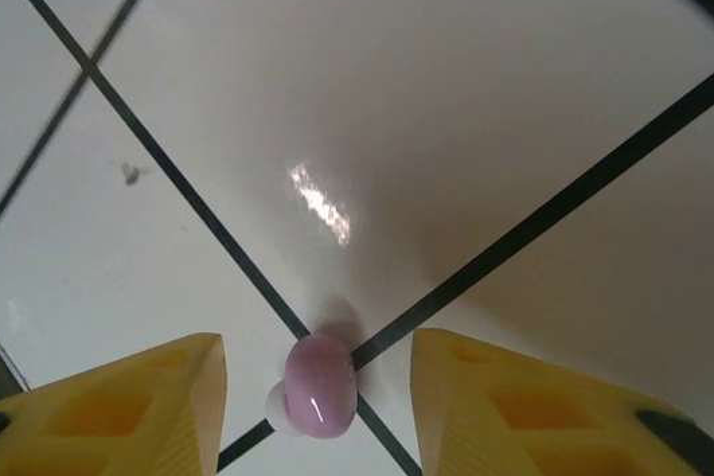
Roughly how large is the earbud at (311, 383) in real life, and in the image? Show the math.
Actual size ~ 2.3 cm
Edges: (311, 335), (311, 437)
Apparent size = 437 - 335 = 102 px
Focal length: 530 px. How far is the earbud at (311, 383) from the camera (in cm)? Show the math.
Depth = focal length * actual size / apparent size = 530 * 2.3 / 102 = 12.0 cm
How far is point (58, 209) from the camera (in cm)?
15.4
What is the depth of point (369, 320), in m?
0.115
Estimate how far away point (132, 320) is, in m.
0.147
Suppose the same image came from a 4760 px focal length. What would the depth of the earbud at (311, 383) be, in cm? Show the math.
Depth = focal length * actual size / apparent size = 4760 * 2.3 / 102 = 107.3 cm
